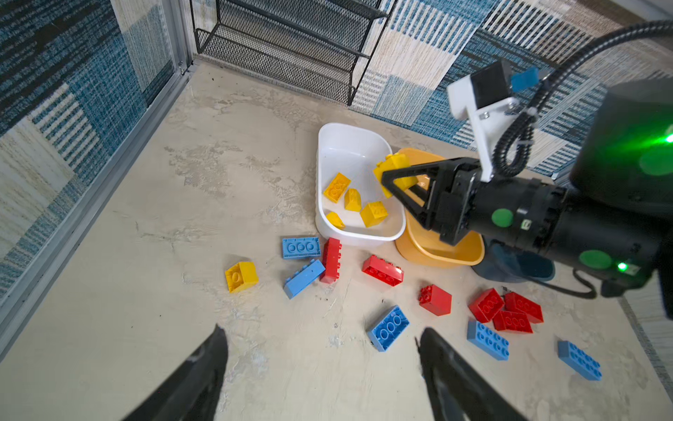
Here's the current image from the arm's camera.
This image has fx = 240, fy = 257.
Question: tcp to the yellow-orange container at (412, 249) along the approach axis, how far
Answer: 11.1 in

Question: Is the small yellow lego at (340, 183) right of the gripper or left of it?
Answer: right

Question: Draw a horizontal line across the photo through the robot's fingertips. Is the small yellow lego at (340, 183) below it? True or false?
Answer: false

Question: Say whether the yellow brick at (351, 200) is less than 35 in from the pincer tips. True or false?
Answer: true

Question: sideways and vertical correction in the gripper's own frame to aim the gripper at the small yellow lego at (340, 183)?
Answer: 1.1 in to the right / 3.6 in down

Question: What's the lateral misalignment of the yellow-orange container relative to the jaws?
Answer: 6.1 in to the right

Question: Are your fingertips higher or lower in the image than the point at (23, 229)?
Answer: lower

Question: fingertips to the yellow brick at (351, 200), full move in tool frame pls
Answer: 2.0 in to the right / 4.5 in down / 13.9 in forward

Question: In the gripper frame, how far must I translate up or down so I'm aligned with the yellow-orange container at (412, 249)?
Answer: 6.7 in down

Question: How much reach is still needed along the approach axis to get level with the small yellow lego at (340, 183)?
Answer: 15.1 in

